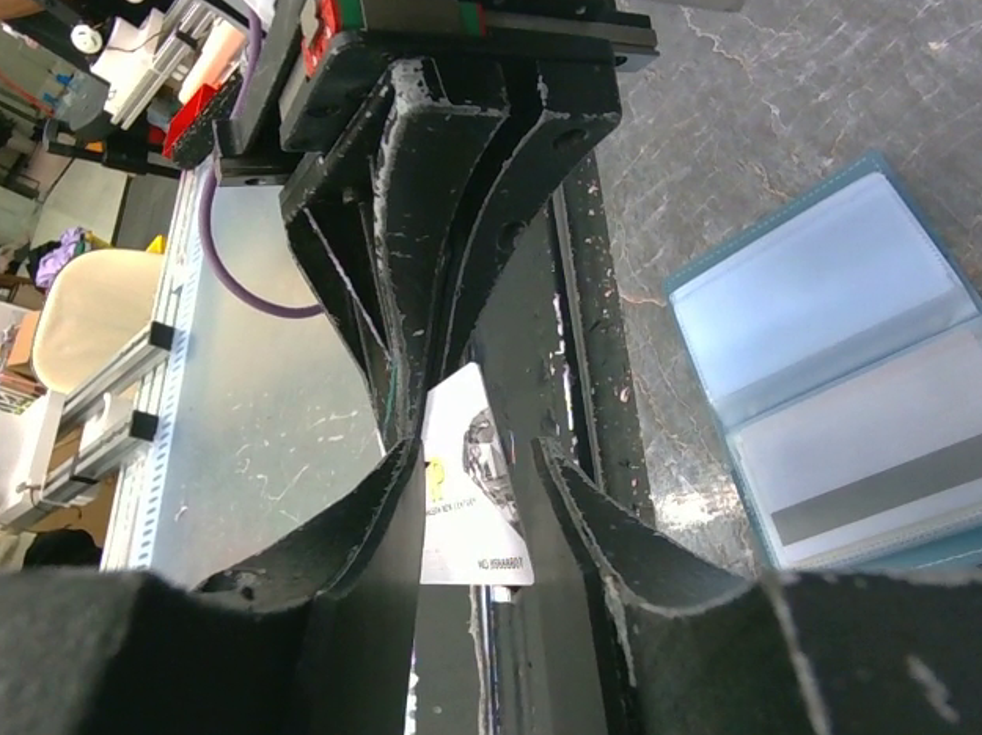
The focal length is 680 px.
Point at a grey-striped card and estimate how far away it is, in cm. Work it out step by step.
Pixel: (912, 479)
Edge pixels: (864, 371), (937, 531)
Apparent size = sqrt((937 - 864)^2 + (531 - 371)^2) = 176 px
Physical size: about 5.9 cm
Distance = focal length * physical size / apparent size = 680 * 5.9 / 176 = 22.8 cm
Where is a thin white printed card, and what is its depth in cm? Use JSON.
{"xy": [472, 479], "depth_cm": 17.3}
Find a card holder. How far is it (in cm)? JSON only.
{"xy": [888, 385], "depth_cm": 23.8}
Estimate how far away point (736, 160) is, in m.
0.324
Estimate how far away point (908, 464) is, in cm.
22.7
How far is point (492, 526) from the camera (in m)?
0.166
